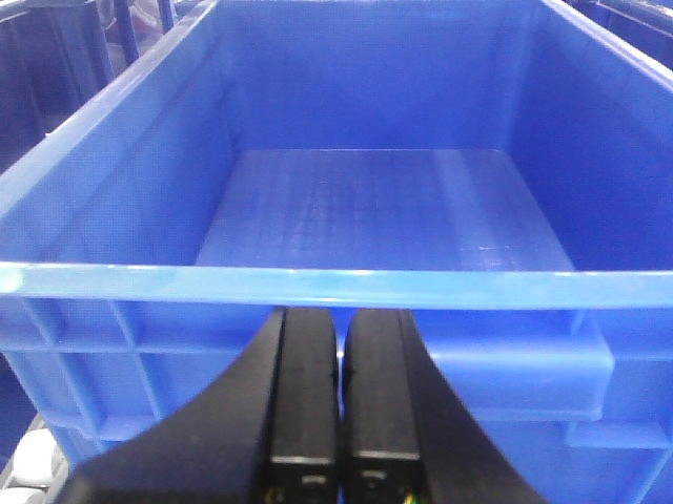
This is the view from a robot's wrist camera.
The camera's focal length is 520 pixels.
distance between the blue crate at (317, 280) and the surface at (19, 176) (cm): 13.1
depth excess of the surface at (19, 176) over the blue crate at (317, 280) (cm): 4.3
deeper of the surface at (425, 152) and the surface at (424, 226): surface at (425, 152)
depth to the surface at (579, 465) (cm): 20.6
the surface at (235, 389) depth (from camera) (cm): 8.5
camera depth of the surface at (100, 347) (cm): 17.8
